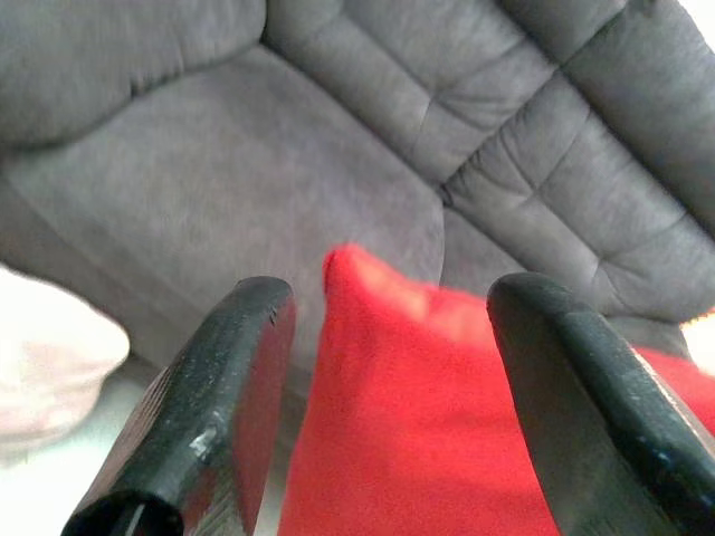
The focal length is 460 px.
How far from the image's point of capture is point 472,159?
899 mm

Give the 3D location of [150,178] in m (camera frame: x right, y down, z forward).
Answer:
(-0.214, -0.087, 0.450)

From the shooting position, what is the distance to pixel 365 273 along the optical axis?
25.7 centimetres

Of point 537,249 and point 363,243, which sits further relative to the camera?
point 537,249

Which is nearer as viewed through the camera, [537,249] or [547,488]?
[547,488]

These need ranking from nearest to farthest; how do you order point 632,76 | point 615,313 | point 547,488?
point 547,488 < point 632,76 < point 615,313

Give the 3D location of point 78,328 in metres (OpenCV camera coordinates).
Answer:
(-0.281, 0.063, 0.441)

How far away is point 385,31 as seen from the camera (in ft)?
2.514

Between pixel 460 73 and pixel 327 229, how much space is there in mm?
456

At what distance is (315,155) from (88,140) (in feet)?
0.923

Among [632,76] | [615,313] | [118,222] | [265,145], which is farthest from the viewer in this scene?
[615,313]

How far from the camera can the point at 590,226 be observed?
3.048 ft

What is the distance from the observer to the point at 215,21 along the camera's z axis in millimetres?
585

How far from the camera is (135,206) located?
43.6cm

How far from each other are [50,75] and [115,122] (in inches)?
3.69

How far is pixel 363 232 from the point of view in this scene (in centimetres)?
59.9

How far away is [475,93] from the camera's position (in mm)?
835

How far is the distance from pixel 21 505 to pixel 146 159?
0.493m

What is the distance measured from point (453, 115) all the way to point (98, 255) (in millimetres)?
654

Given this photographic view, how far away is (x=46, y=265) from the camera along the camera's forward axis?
1.470 feet

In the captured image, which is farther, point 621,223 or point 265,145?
point 621,223

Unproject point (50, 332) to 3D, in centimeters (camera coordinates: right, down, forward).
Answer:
(-30.1, 6.5, 42.9)

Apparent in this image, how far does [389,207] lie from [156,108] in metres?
0.347
